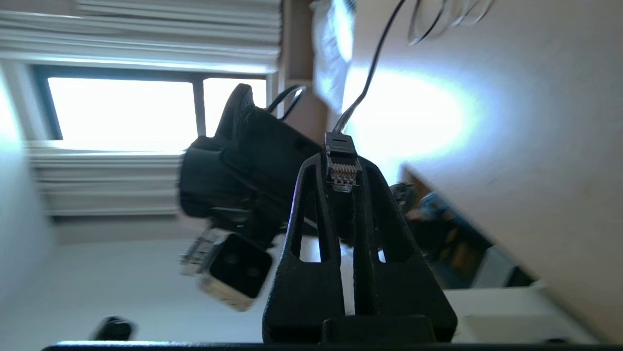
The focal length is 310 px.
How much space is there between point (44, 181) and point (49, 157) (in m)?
0.208

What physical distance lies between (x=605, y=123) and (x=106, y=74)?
2.710m

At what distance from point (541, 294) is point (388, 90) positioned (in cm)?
54.9

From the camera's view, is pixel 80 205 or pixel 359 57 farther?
pixel 80 205

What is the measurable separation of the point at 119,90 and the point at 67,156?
0.629 metres

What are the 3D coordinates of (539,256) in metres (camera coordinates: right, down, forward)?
(0.281, 0.099, 0.387)

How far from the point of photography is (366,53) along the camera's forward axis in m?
0.913

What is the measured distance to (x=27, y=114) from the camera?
220.1 cm

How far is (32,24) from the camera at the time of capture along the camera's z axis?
1920mm

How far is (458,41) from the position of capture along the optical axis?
1.702ft

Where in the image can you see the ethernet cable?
(342, 168)

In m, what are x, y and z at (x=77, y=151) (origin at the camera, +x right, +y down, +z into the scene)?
(-1.767, -0.184, 2.335)

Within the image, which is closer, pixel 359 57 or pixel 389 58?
pixel 389 58

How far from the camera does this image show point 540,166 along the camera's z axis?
38.1 centimetres

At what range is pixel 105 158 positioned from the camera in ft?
7.850

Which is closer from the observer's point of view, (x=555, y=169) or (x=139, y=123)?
(x=555, y=169)

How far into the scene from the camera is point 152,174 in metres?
2.526

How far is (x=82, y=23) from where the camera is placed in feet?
6.441
